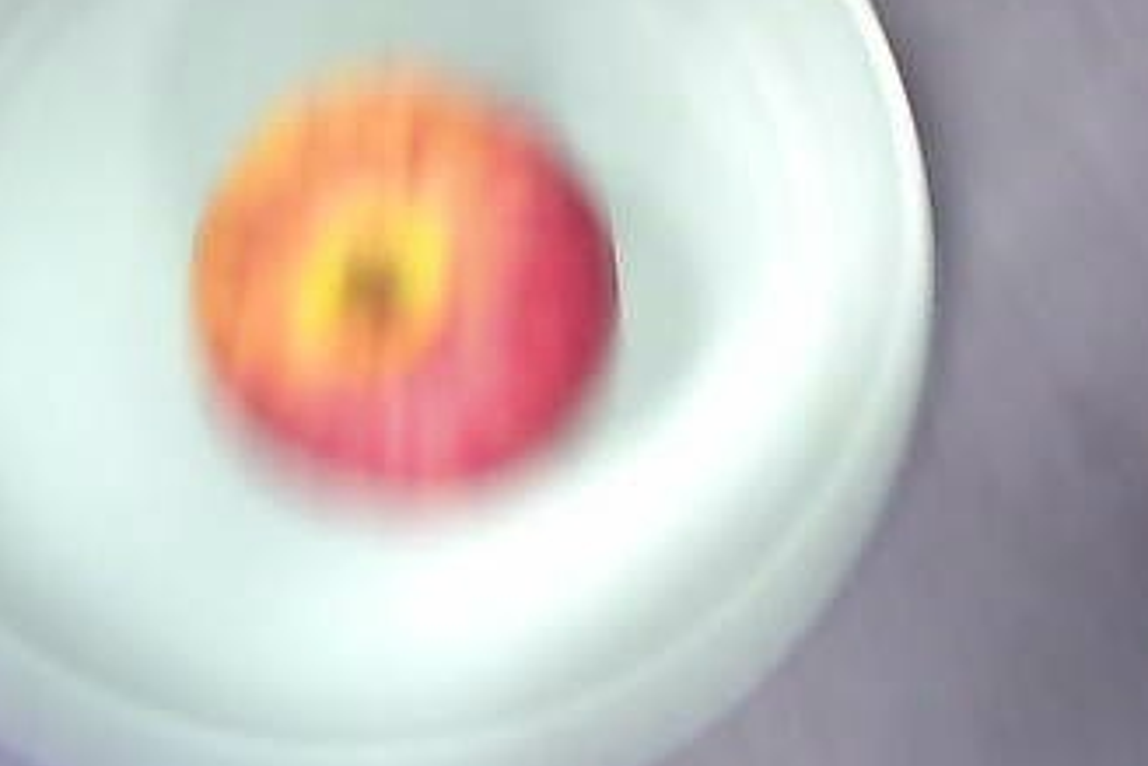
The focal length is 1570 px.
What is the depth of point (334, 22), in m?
0.301
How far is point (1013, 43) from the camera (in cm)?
29.8
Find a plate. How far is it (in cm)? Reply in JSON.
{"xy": [253, 652], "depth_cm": 29.4}
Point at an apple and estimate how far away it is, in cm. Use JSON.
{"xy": [400, 246], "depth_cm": 23.2}
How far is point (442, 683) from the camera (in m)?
0.290
